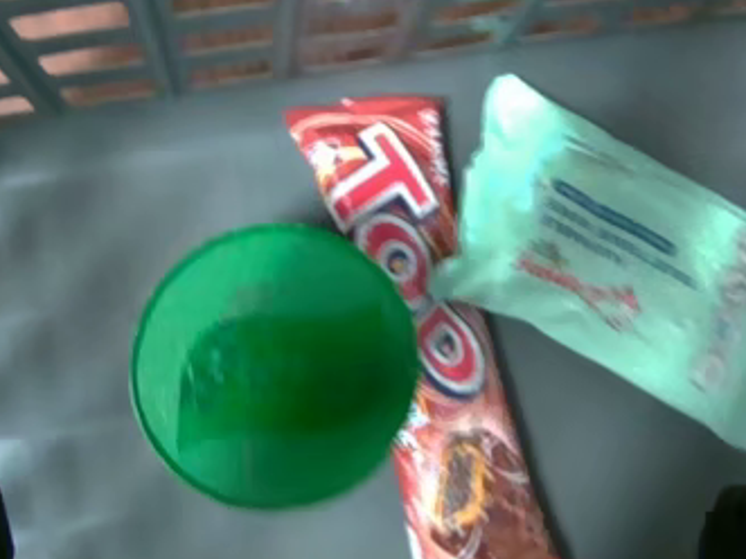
Q1. Starting your eye at the red snack packet at (483, 553) in the image and moving it to the pale green packet at (611, 255), does your gaze move right or left?
A1. Right.

Q2. Someone named the side of the pale green packet at (611, 255) that the red snack packet at (483, 553) is on and got it wrong. Which side did they name, left or right?
A2. Right.

